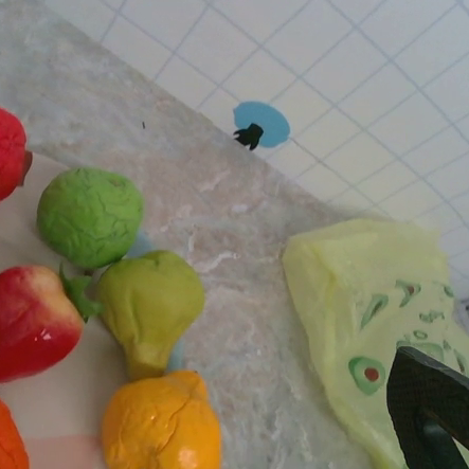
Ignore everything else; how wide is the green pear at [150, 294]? roughly 6.7 cm
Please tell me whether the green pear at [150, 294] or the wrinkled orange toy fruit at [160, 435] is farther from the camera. the green pear
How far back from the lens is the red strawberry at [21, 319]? roughly 21.2 cm
